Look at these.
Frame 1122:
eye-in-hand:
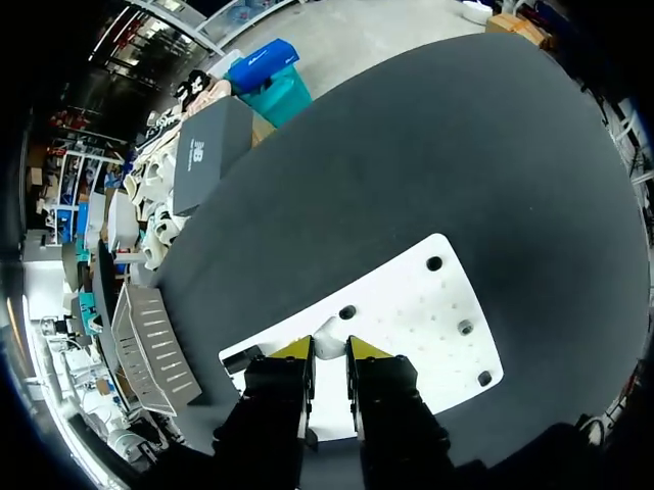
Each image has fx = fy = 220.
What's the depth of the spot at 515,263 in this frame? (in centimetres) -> around 13.6 centimeters
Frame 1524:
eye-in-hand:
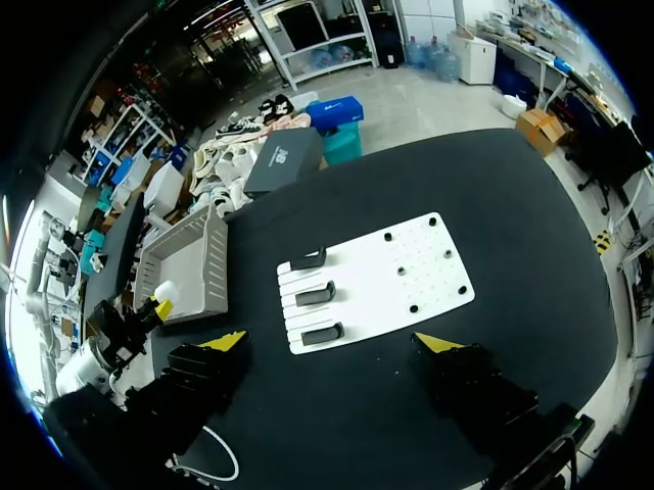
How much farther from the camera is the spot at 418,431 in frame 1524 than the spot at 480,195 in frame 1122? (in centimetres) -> 7.7 centimeters
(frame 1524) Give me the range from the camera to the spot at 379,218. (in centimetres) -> around 36.7 centimeters
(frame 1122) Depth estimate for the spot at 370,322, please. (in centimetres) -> around 17.4 centimeters
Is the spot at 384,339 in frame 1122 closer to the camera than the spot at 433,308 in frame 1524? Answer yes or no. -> yes
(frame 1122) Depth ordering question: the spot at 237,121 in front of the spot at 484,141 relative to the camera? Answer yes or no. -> no
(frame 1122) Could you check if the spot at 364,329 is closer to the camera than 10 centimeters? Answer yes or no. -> no
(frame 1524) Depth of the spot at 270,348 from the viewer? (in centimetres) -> around 33.8 centimeters
